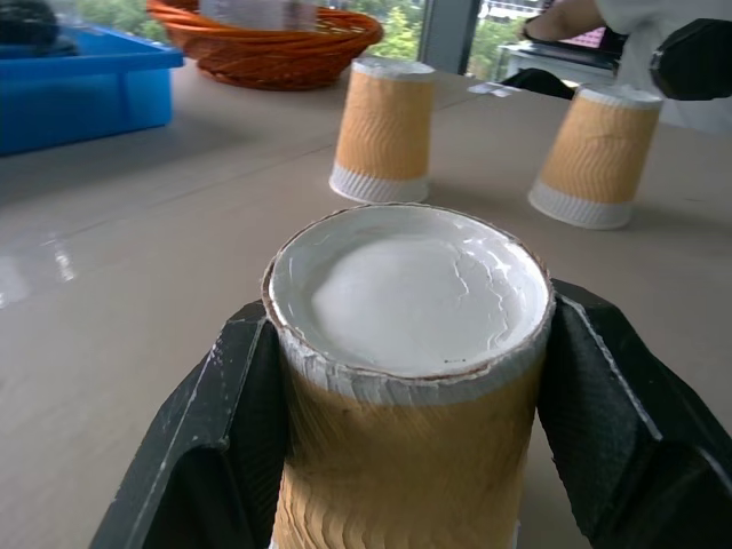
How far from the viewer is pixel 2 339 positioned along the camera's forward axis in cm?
16.4

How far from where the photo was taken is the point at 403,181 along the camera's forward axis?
0.292 m

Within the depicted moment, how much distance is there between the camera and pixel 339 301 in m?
0.084

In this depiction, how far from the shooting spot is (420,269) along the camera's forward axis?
0.307 ft

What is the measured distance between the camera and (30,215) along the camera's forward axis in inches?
9.31

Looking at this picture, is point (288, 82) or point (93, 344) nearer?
point (93, 344)

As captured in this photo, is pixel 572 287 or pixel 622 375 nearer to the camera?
pixel 622 375

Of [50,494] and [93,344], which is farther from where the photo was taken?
[93,344]

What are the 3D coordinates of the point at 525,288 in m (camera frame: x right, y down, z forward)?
(0.030, 0.002, 0.085)

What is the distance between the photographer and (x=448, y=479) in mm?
74

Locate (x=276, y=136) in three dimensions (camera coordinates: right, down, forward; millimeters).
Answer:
(-74, -116, 369)

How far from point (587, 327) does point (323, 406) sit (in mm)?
44

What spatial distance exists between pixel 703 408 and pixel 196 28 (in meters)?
0.472

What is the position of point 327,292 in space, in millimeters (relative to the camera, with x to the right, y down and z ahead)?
(-7, 3, 86)

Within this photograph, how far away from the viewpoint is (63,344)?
0.540 feet

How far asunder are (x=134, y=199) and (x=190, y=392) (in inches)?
9.21

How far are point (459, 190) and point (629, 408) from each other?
282 millimetres

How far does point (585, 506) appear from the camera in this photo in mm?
69

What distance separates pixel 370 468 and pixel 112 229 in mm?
215

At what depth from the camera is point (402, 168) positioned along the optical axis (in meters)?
0.286

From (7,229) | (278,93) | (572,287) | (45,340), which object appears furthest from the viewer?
(278,93)

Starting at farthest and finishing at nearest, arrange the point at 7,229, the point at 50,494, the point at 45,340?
the point at 7,229 → the point at 45,340 → the point at 50,494
